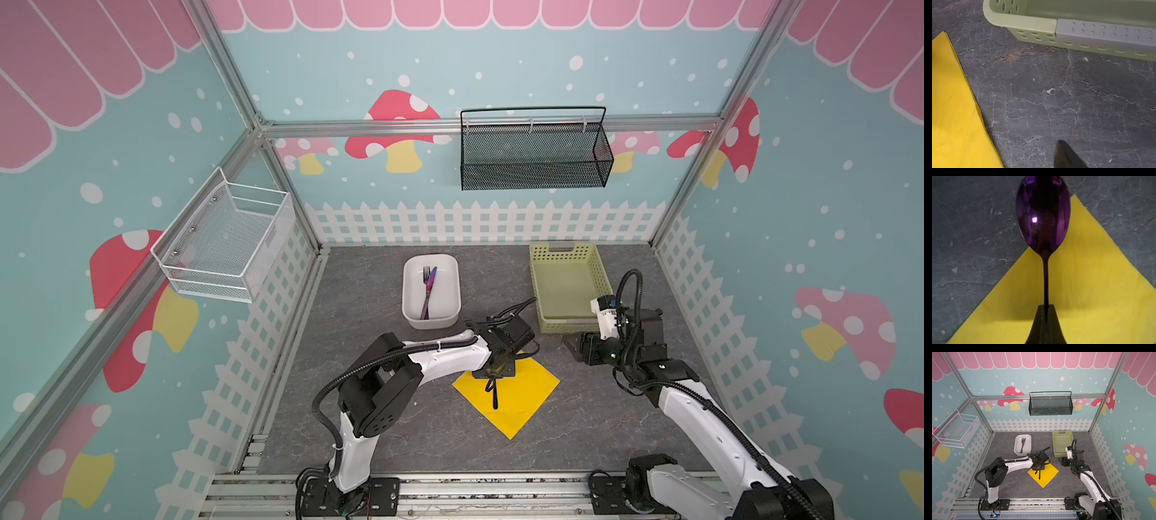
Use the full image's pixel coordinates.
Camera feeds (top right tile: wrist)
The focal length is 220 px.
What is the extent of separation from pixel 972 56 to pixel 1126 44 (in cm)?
17.4

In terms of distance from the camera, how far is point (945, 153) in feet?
0.804

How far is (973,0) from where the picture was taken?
274mm

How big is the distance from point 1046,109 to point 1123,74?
0.078m

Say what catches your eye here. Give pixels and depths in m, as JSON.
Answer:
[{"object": "yellow paper napkin", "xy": [948, 133], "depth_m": 0.248}]

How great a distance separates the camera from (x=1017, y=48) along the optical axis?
0.252 metres

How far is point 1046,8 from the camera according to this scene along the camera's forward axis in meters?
0.249

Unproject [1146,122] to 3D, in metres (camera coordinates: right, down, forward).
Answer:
(0.082, 0.027, 0.225)

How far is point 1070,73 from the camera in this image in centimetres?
24.0

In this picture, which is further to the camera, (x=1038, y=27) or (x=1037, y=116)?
(x=1037, y=116)

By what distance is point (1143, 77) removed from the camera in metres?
0.230

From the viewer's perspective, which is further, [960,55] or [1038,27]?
[960,55]

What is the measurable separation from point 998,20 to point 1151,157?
0.534 ft

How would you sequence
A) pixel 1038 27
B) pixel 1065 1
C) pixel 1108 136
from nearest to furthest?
pixel 1038 27 < pixel 1108 136 < pixel 1065 1

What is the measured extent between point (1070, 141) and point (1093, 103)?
4.0cm

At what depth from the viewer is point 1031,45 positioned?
0.820 feet

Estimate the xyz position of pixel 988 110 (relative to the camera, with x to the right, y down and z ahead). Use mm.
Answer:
(-63, 28, 247)

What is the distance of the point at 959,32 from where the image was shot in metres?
0.270
